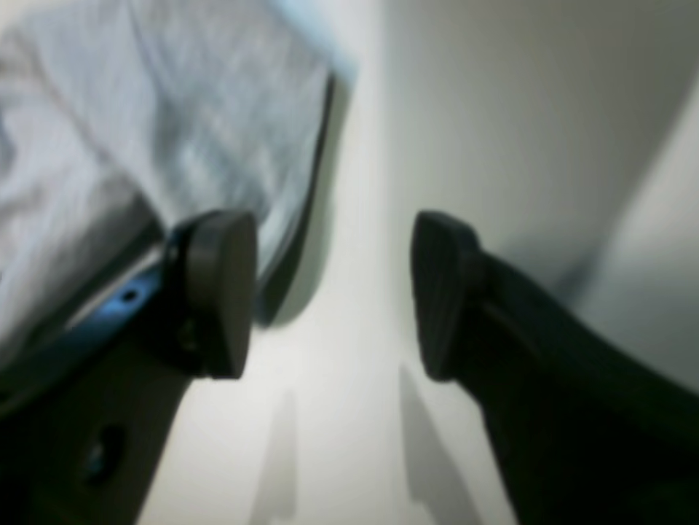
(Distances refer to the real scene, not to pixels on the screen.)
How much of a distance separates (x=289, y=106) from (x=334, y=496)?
198 millimetres

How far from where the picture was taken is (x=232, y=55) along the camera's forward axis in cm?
24.8

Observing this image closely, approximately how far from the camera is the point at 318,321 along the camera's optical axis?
0.191 meters

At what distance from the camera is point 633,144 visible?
16.0 cm

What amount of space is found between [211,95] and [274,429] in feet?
0.648

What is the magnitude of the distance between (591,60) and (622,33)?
0.016 metres

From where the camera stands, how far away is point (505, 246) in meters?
0.169

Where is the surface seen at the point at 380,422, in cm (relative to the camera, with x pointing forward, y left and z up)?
(17.0, -1.3, -6.8)

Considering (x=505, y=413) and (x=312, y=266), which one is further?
(x=312, y=266)

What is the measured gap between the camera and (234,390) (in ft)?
0.656

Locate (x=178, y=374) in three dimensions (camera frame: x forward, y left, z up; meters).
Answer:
(0.085, 0.038, -0.024)

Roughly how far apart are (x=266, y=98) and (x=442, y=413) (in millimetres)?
192

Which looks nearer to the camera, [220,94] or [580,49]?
[580,49]

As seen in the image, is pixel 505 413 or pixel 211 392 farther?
pixel 211 392

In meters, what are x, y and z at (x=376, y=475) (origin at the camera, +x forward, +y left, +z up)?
(0.165, -0.011, -0.088)

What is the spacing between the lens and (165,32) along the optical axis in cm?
27.0

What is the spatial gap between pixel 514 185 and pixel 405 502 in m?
0.137

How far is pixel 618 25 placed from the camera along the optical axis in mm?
172

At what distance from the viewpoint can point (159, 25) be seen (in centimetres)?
27.4

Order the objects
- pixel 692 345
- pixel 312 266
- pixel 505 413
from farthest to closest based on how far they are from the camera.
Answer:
pixel 312 266 > pixel 692 345 > pixel 505 413

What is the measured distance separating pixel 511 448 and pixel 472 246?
38 mm

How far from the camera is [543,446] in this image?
64mm

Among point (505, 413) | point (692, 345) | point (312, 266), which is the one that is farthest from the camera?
point (312, 266)
